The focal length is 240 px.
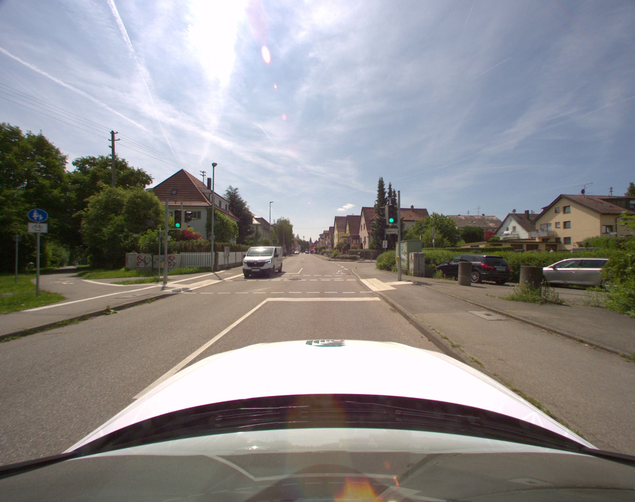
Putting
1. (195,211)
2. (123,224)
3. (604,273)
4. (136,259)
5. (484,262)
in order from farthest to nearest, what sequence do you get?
(195,211), (123,224), (136,259), (484,262), (604,273)

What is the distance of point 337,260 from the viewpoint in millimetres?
39271

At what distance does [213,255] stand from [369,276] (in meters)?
11.8

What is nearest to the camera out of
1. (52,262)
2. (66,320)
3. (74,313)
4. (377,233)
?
(66,320)

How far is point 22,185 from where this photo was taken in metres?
24.2

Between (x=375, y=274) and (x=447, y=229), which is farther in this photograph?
(x=447, y=229)

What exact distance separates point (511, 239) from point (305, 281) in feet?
177

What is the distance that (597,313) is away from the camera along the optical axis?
17.7 feet

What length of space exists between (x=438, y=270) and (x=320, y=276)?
22.5ft

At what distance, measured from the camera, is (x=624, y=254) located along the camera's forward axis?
6.03m

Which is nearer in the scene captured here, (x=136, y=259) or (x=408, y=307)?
(x=408, y=307)

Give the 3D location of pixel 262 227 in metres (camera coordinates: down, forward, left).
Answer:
(-6.00, 65.10, 16.42)

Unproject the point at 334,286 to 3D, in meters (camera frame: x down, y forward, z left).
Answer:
(1.66, 10.84, -0.58)

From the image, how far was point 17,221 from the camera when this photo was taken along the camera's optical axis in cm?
2087

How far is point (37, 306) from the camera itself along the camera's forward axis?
6708 millimetres

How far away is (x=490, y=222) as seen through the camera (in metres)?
70.4

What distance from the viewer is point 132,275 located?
53.0ft

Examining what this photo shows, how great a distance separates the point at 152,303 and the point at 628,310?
494 inches

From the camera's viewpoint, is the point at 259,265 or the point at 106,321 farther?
the point at 259,265

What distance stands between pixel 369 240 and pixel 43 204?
45.1 meters

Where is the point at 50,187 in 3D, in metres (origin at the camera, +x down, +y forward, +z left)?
(-6.37, 24.76, 28.32)

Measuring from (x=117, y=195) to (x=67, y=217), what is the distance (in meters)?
9.93

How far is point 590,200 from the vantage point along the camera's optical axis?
39852mm
